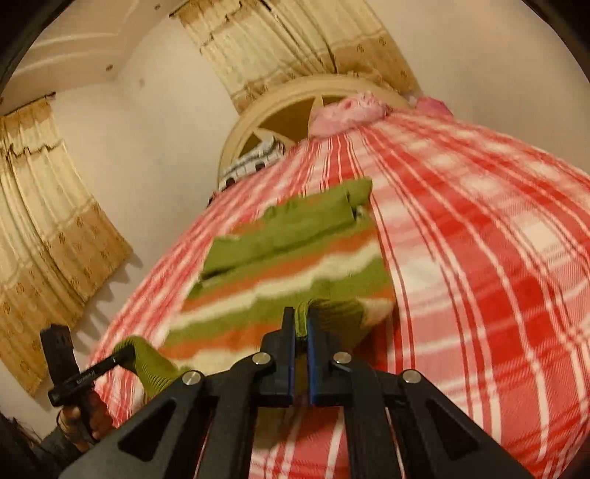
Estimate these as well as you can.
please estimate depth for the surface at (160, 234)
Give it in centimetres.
The depth is 191.6 centimetres.
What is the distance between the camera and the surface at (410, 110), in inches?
44.5 inches, roughly.
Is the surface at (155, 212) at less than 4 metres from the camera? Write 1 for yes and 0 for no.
1
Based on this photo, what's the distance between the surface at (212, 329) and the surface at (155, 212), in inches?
82.7 inches or so.
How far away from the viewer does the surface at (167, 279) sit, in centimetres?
The camera is 68.1 centimetres from the surface at (167, 279).
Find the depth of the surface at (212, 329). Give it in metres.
Approximately 0.314 metres.
